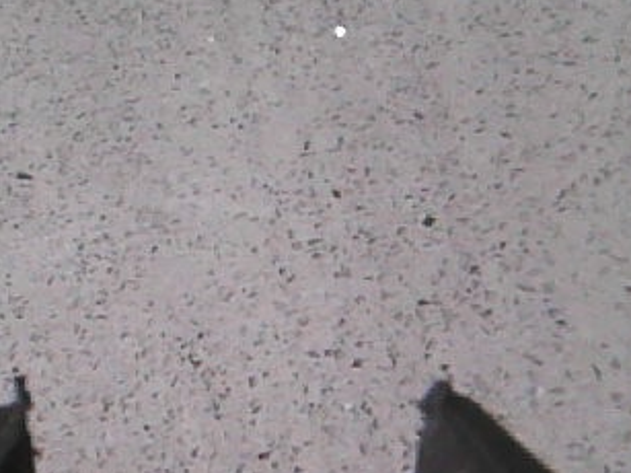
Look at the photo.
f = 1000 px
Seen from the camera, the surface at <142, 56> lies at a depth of 0.33 meters.
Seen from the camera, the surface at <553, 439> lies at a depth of 0.22 meters.
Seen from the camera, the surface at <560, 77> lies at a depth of 0.28 meters.
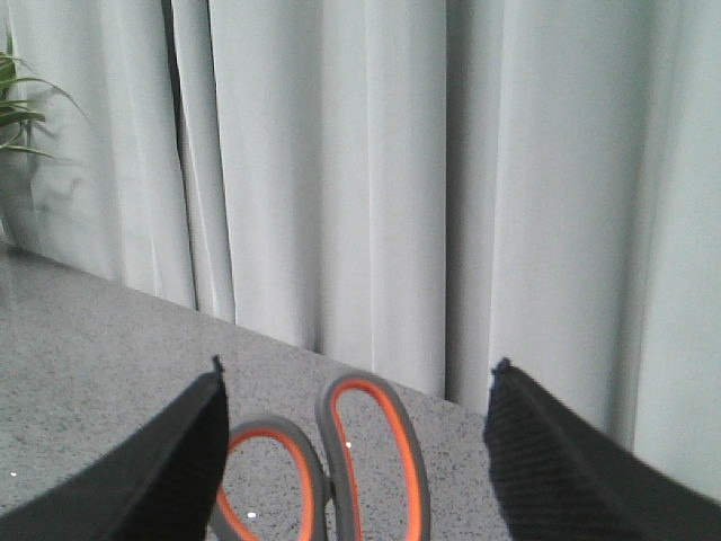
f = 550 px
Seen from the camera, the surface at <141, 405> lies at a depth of 0.49 meters.
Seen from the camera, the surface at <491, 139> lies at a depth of 0.44 meters.
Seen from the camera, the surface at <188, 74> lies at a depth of 0.59 meters.
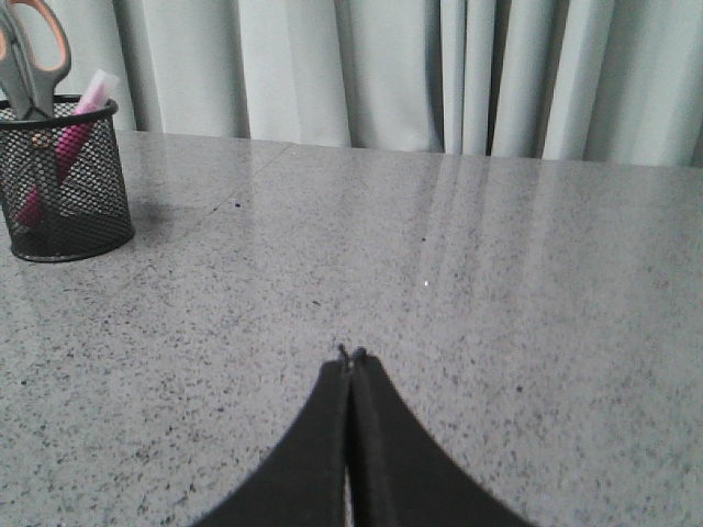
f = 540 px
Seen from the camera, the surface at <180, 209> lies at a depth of 0.47 meters.
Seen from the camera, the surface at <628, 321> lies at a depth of 0.31 meters.
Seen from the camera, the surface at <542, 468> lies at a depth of 0.21 meters.
